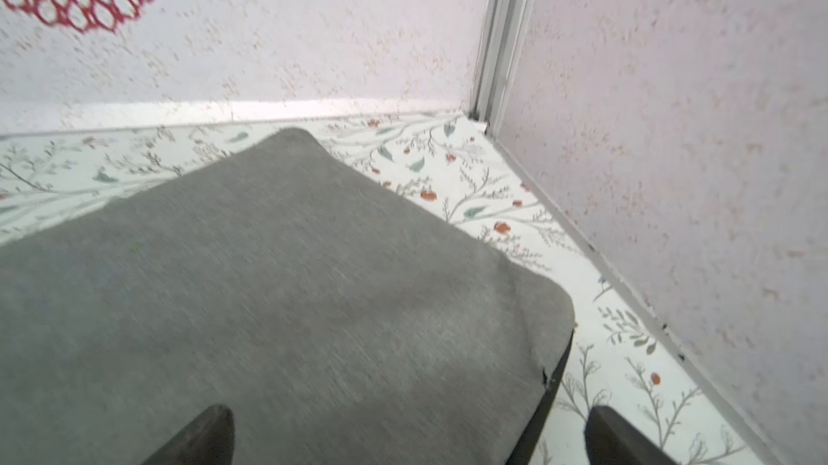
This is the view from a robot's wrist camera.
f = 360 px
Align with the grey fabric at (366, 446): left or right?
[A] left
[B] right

A

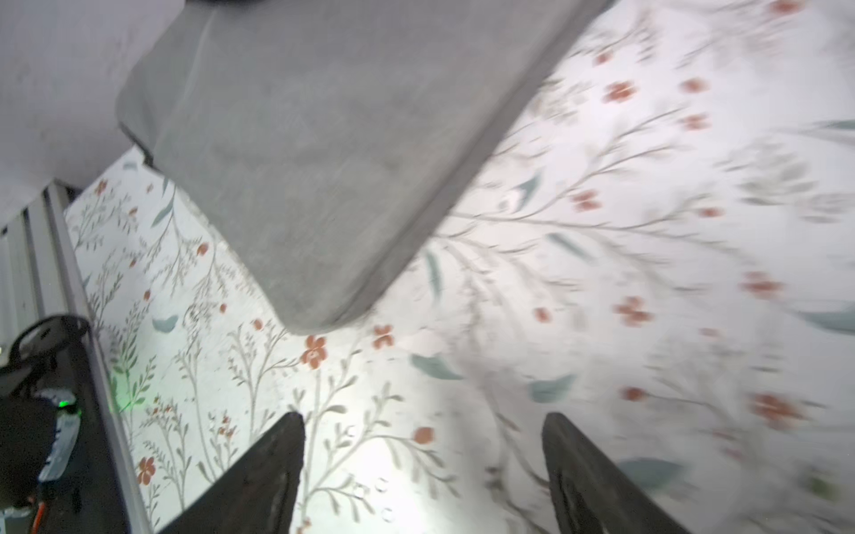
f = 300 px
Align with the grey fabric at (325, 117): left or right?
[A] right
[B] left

B

